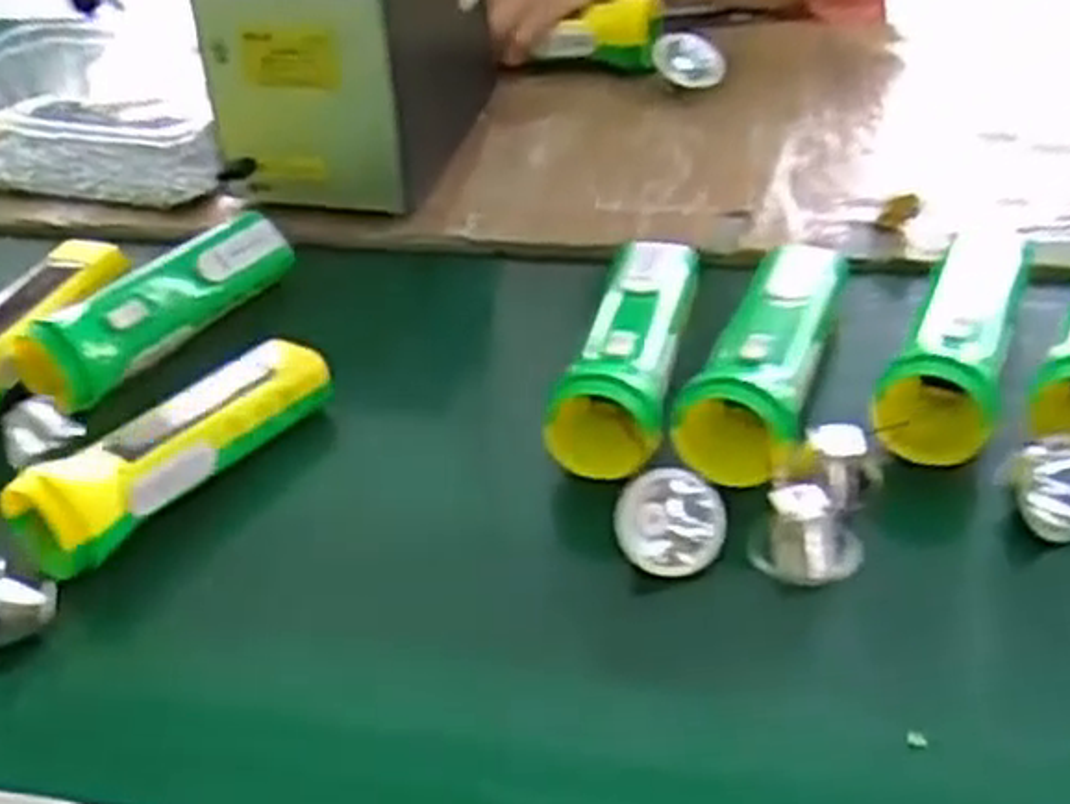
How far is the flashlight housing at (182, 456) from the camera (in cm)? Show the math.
Edge pixels: (17, 541), (331, 374)
True size ≈ 16.6 cm
Size in the image = √((331 - 17)² + (541 - 374)²) = 356 px
Focal length ≈ 1310 px
Distance from the camera = focal length × true size / size in the image = 1310 × 16.6 / 356 = 61.1 cm
